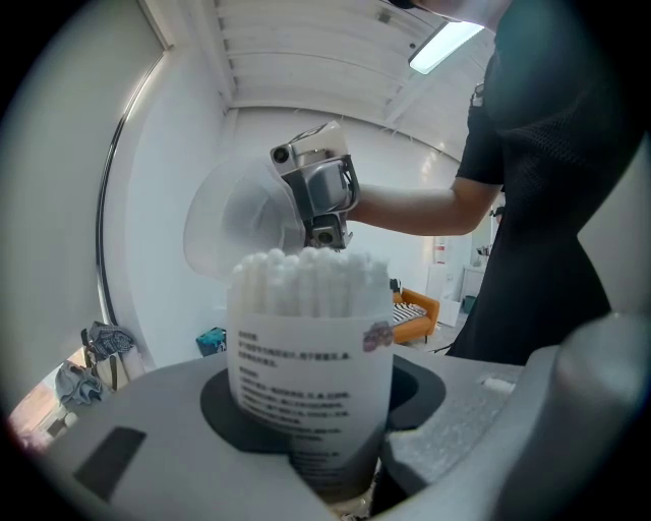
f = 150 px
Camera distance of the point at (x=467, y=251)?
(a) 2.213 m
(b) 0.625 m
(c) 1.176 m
a

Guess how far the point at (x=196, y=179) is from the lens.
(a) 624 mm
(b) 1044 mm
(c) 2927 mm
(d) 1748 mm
b

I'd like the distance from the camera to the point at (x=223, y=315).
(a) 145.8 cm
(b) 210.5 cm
a

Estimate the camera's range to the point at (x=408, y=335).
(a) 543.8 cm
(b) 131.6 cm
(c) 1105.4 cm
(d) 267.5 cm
b

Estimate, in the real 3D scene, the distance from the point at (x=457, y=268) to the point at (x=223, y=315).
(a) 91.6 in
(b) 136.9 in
b

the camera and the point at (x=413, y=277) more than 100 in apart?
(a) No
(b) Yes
a

